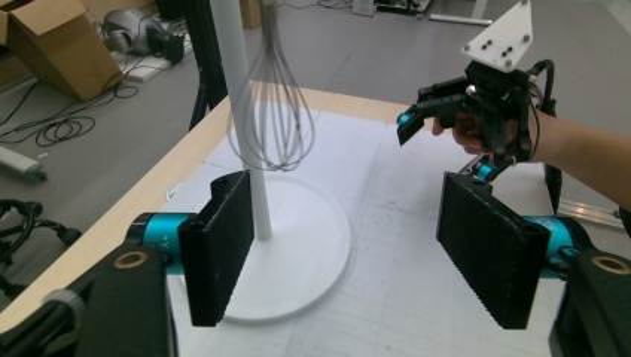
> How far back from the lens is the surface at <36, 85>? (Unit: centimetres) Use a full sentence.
Along the camera's viewing axis, the surface at <36, 85> is 194.5 cm out.
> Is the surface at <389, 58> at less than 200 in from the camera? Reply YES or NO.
YES
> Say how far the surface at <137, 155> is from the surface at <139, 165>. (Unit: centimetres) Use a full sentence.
The distance of the surface at <137, 155> from the surface at <139, 165> is about 7.8 cm.
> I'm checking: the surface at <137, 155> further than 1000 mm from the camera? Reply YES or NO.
YES
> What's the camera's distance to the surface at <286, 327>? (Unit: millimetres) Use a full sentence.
The surface at <286, 327> appears at a camera distance of 324 mm.
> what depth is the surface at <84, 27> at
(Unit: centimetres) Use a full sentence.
Seen from the camera, the surface at <84, 27> lies at a depth of 165.4 cm.
